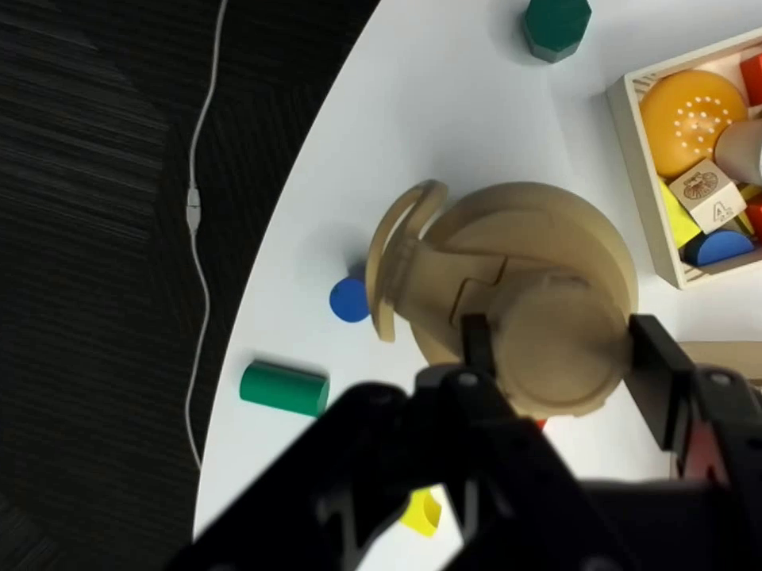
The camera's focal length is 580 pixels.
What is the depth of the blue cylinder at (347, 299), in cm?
36.6
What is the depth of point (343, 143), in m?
0.402
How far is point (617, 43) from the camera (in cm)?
37.8
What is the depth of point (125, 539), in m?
1.257
